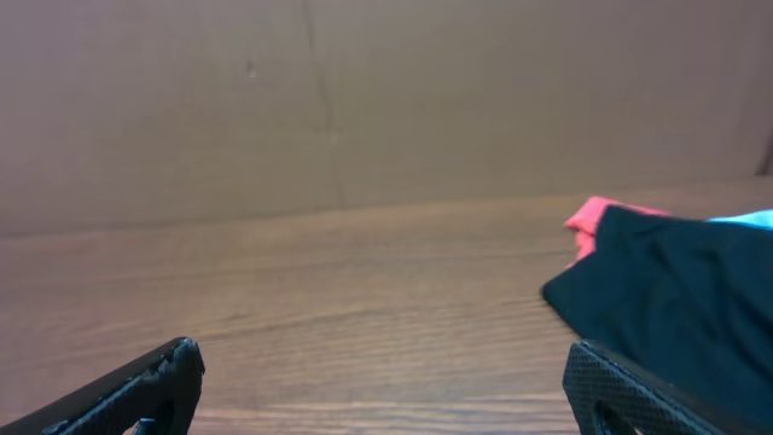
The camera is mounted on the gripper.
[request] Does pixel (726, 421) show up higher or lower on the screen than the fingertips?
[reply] lower
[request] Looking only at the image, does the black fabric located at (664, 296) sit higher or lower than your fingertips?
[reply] higher
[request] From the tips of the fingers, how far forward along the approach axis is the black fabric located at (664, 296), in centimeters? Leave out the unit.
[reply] 23.5
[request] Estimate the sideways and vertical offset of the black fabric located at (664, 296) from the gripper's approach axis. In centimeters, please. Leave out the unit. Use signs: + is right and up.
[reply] 26.7, -15.2
